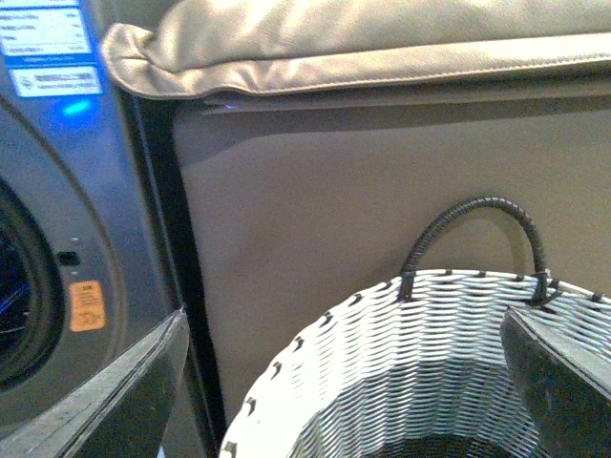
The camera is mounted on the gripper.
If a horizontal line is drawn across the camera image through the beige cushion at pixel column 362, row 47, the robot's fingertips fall below it.
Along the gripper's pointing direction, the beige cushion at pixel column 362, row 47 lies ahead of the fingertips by 25.0cm.
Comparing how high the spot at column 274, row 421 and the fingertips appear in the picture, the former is lower.
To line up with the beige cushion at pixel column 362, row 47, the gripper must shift right.
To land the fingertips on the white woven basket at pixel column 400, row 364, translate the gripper 9.8cm to the right, 27.0cm down and 22.0cm forward.
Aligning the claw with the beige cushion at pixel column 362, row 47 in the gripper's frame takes 3.5cm to the right and 4.8cm up.
